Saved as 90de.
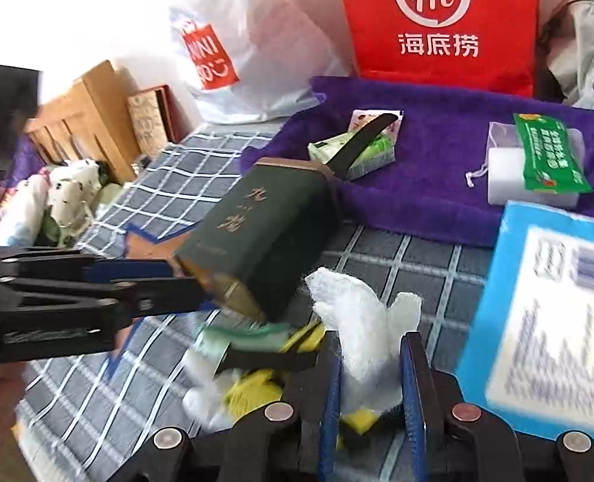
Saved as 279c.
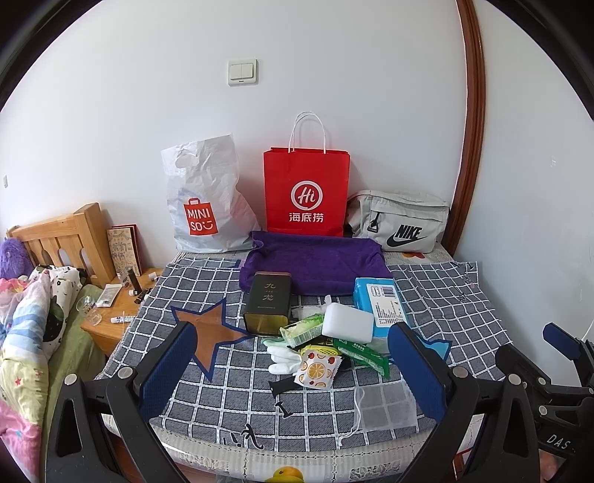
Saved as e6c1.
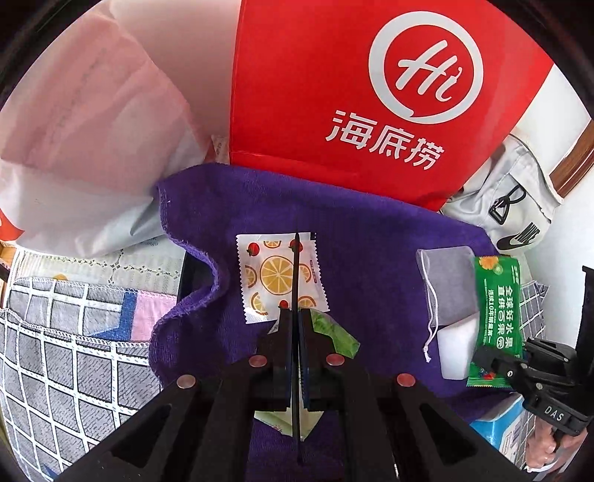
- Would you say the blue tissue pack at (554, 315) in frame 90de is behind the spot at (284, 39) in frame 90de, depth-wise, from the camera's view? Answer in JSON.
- {"result": false}
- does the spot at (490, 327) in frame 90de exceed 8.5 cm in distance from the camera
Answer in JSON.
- {"result": true}
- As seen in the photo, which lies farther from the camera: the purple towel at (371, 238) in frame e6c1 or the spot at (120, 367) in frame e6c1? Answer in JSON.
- {"result": "purple towel at (371, 238) in frame e6c1"}
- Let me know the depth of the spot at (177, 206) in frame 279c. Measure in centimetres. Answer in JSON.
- {"result_cm": 54.5}
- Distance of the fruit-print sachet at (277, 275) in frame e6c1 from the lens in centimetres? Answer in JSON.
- {"result_cm": 16.3}
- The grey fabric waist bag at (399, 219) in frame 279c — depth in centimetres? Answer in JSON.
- {"result_cm": 62.4}
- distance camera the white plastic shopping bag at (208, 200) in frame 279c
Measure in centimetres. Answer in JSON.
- {"result_cm": 51.4}
